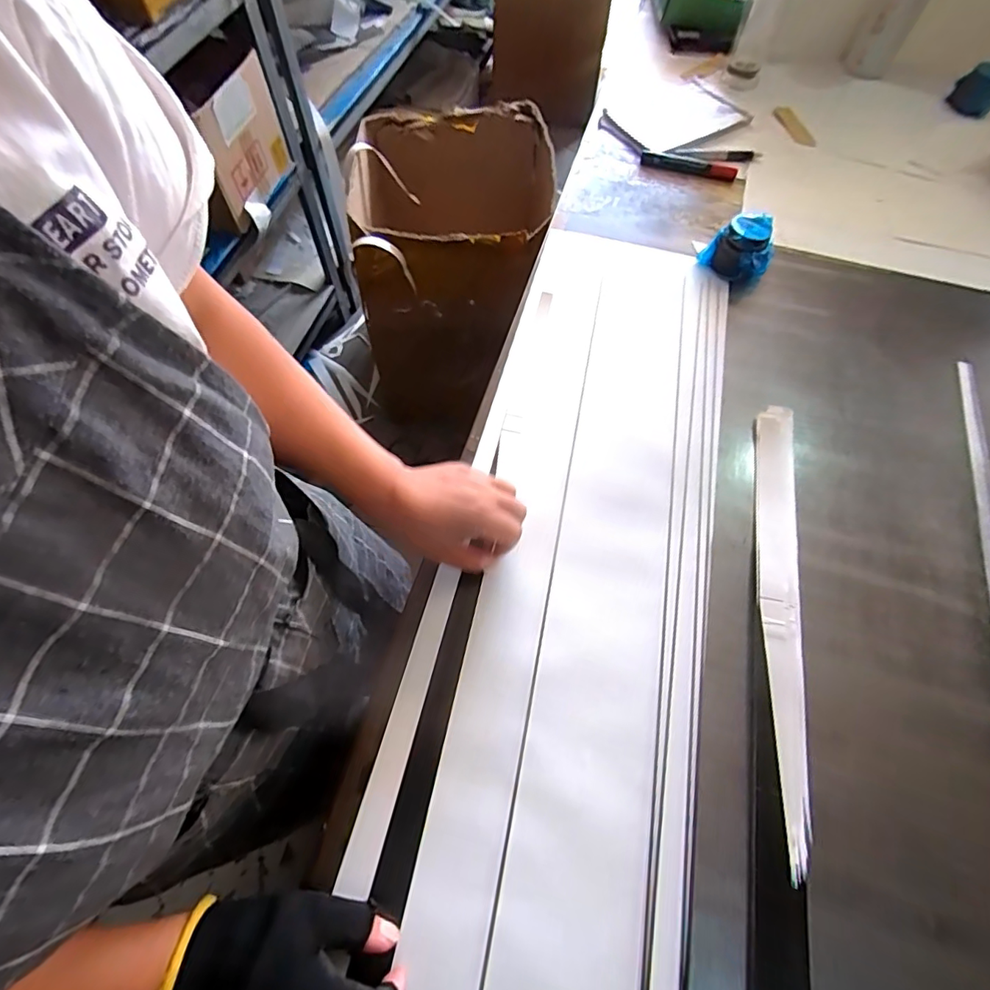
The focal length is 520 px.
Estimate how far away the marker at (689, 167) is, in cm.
74.2
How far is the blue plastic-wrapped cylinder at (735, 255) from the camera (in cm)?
61.7
